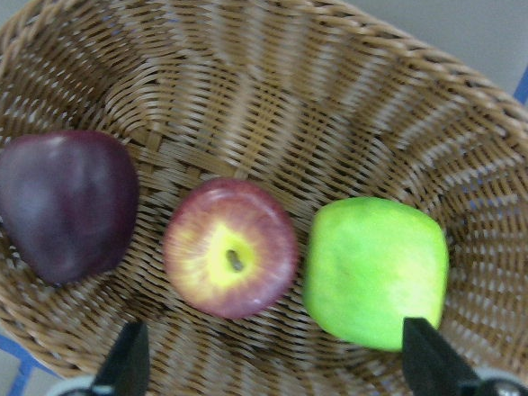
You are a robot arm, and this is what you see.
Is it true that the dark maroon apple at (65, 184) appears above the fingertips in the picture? yes
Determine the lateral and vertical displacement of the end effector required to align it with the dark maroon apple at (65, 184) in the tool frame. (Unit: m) left: 0.100 m, up: 0.052 m
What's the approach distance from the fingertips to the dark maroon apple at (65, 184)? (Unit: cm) approximately 5.3 cm
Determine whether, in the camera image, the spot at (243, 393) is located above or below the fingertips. below
